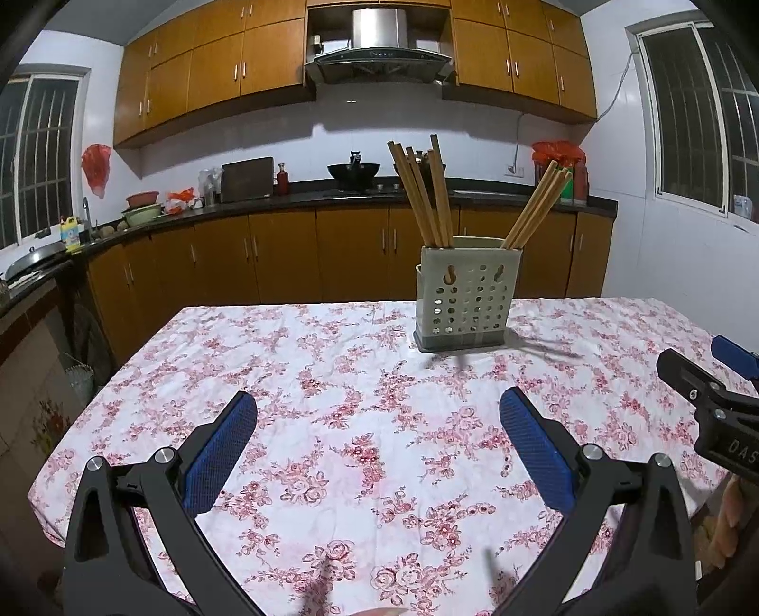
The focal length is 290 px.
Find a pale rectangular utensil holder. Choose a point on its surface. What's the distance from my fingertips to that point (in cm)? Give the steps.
Where the fingertips would meet: at (378, 384), depth ≈ 13.1 cm
Pale rectangular utensil holder: at (462, 313), depth ≈ 37.7 cm
Ahead = object depth − fingertip depth = 37.7 − 13.1 = 24.6 cm
Right of the fingertips ≈ 11.2 cm
Down from the fingertips ≈ -2.7 cm
Distance = √(ahead² + right² + down²) = √(24.6² + 11.2² + (-2.7)²) = 27.2 cm
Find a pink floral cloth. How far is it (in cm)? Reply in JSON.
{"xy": [375, 486], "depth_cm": 20.9}
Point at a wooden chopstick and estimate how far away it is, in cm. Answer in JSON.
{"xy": [396, 150], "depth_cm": 27.0}
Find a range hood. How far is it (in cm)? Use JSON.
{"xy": [422, 65], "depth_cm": 130.7}
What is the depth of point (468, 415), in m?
0.282
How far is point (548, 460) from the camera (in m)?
0.070
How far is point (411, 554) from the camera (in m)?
0.151
